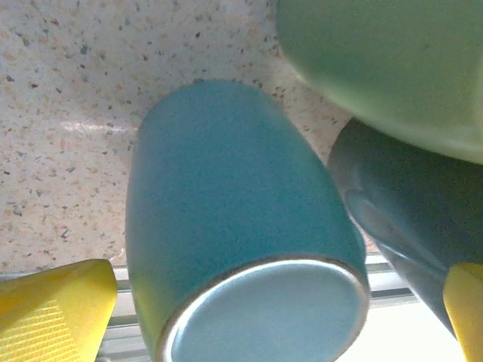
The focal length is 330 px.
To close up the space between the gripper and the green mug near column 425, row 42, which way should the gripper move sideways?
Right
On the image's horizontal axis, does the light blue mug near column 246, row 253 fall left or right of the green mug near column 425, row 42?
Left
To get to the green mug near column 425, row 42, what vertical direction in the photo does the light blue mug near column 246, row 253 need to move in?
Up
